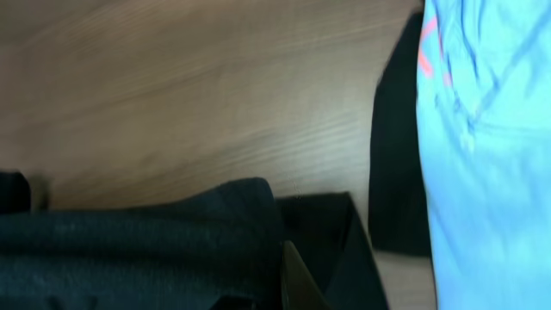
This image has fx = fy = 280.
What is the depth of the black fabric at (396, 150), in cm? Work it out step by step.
True span: about 20.7 cm
Opposite edges: (393, 52), (400, 253)
Apparent span = sqrt((400 - 393)^2 + (253 - 52)^2) = 201 px
Distance from the camera = focal length * true span / apparent span = 280 * 20.7 / 201 = 28.8 cm
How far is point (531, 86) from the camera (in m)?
0.245
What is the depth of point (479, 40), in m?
0.265
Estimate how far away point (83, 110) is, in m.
0.417
